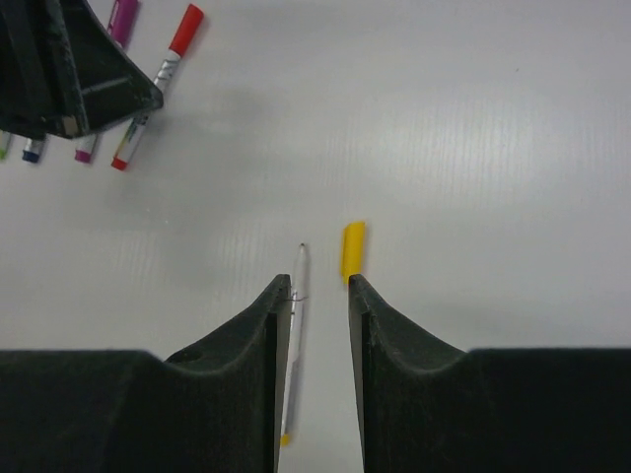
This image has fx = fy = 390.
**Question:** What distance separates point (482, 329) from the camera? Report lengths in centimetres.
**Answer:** 24.0

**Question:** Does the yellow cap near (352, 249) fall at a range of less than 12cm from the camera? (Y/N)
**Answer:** N

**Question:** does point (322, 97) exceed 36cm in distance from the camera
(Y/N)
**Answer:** N

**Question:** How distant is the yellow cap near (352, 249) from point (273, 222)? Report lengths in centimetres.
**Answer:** 6.0

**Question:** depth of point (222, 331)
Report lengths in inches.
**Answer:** 3.6

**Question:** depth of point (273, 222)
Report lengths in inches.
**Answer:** 10.7

